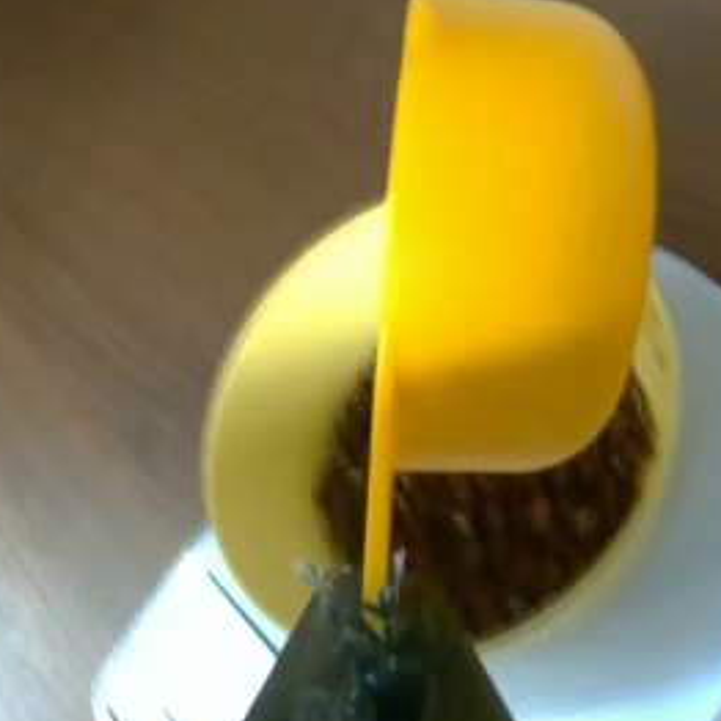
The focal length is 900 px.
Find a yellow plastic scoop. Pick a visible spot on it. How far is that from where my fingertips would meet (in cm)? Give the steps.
Where the fingertips would meet: pixel (389, 616), depth ≈ 9.5 cm
Yellow plastic scoop: pixel (524, 122), depth ≈ 11.4 cm
Forward = object depth − fingertip depth = 11.4 − 9.5 = 1.9 cm
Right of the fingertips ≈ 1.7 cm
Down from the fingertips ≈ -5.6 cm
Total distance = √(forward² + right² + down²) = √(1.9² + 1.7² + (-5.6)²) = 6.2 cm
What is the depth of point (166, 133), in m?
0.455
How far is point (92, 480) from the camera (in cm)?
35.8
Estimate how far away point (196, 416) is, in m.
0.350
